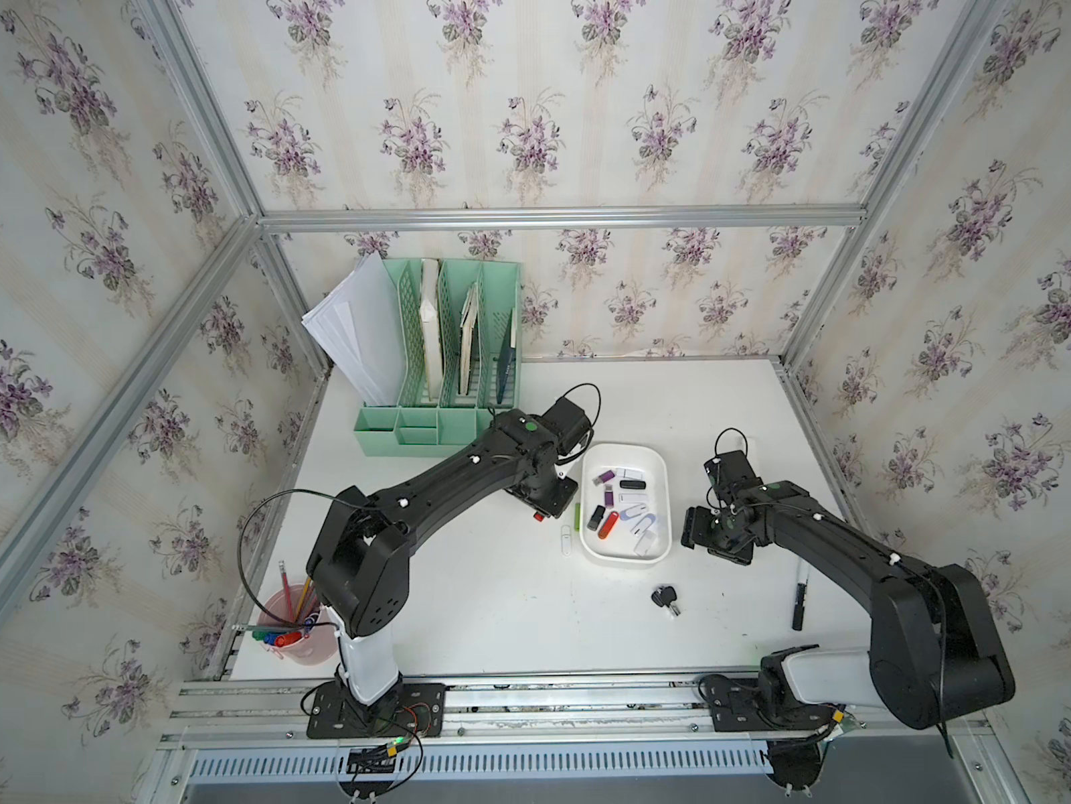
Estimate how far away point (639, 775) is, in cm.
70.1
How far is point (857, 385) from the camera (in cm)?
104.3
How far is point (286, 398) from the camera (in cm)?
111.1
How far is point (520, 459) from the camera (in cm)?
58.1
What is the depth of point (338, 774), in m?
0.70
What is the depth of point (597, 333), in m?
1.23
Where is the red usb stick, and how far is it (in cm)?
(604, 530), 93.6 cm
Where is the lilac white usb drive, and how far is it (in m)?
(638, 529), 0.931 m
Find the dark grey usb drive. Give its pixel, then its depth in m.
(598, 512), 0.955 m
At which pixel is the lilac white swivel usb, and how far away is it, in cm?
(626, 514), 95.6 cm
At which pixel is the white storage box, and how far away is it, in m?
(625, 508), 0.963 m
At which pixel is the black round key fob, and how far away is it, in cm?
(667, 596), 83.2 cm
